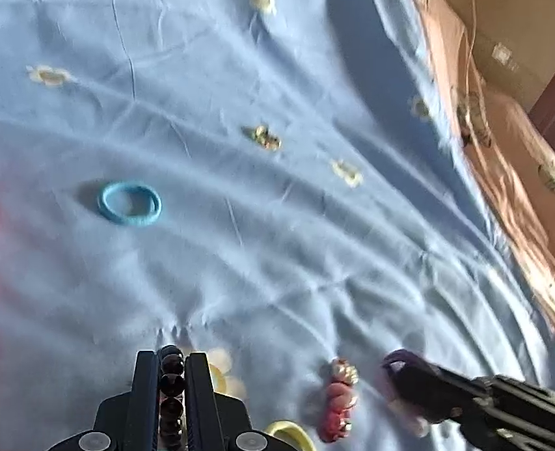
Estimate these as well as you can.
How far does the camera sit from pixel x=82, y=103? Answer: Looking through the camera, pixel x=82, y=103 is about 30.7 cm away.
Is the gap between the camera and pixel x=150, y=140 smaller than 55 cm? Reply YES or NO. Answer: YES
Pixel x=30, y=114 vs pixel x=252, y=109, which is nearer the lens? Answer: Between pixel x=30, y=114 and pixel x=252, y=109, the one more in the foreground is pixel x=30, y=114.
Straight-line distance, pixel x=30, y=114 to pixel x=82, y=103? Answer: The distance of pixel x=30, y=114 from pixel x=82, y=103 is about 5.1 cm.
